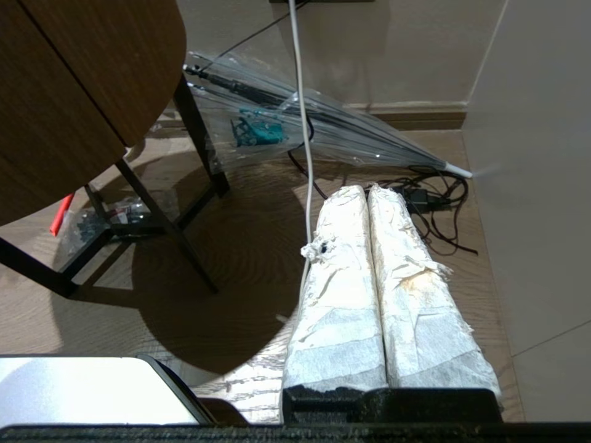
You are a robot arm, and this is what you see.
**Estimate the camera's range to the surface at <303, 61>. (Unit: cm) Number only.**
76

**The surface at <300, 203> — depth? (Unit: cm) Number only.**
87

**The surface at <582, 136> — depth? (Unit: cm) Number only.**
42

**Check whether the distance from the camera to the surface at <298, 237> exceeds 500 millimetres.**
yes

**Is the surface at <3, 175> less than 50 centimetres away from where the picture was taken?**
yes

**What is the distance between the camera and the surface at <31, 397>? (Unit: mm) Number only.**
477

